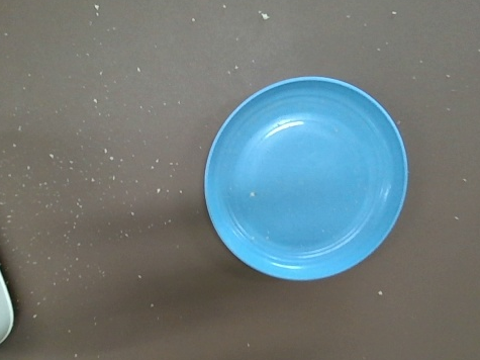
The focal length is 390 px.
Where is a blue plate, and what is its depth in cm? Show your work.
Location: (305, 182)
Endpoints: (306, 77), (306, 279)
Apparent span = 279 - 77 = 202 px
Physical span ~ 19.8 cm
Depth = focal length * physical span / apparent span = 390 * 19.8 / 202 = 38.2 cm
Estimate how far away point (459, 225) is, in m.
0.422
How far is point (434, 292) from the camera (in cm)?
44.1
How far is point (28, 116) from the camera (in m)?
0.378
